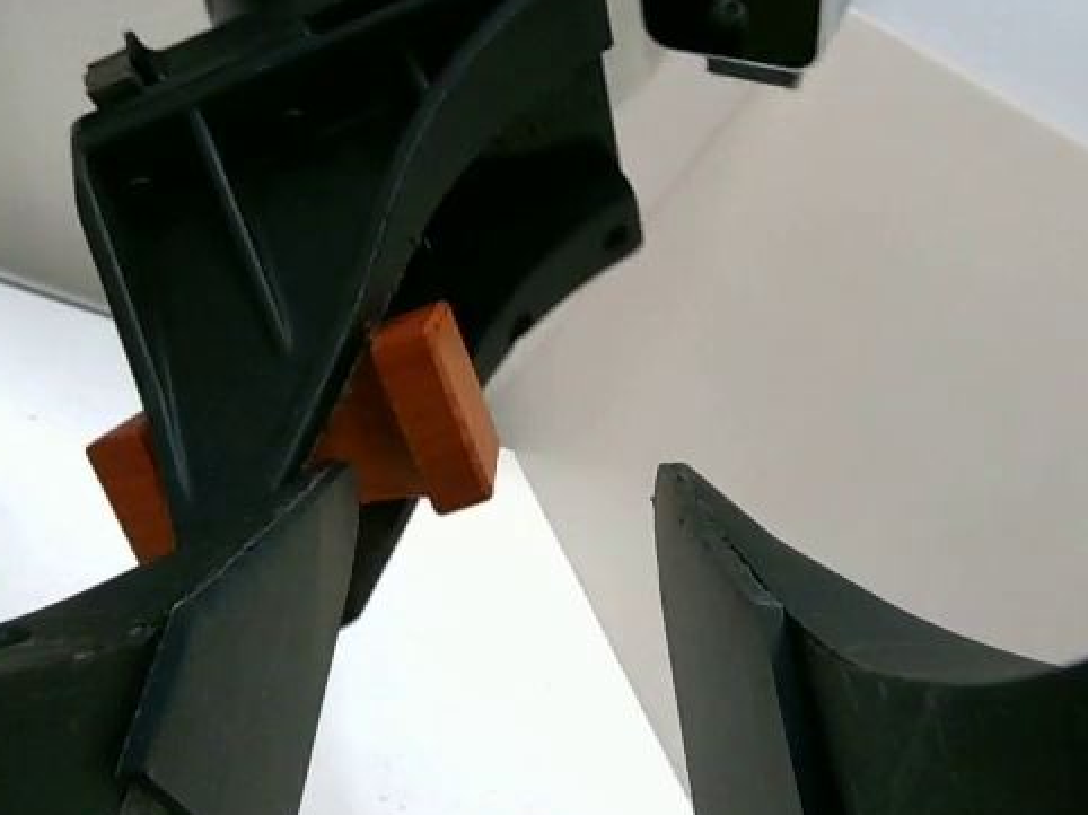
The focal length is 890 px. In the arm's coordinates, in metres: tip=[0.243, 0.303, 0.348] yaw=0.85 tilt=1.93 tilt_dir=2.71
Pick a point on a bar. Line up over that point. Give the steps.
Bar: pixel (414, 416)
Where the gripper would land: below the image
Offset right in the image: about -0.020 m
Offset up in the image: about -0.004 m
Image right, in the arm's axes = (cos(yaw), sin(yaw)) = (cos(0.85), sin(0.85)) = (0.660, 0.751)
Image up, in the arm's axes = (-sin(yaw), cos(yaw)) = (-0.751, 0.660)
Move = offset right * image right + offset up * image up = -0.020 * (0.660, 0.751) + (-0.004) * (-0.751, 0.660) = (-0.010, -0.018) m
New position = tip + move = (0.243, 0.303) + (-0.010, -0.018) = (0.233, 0.285) m
Distance to move = sqrt((-0.010)^2 + (-0.018)^2) = 0.021 m
Lined up before the move (within 0.02 m)? 0.021 >= 0.02, so no
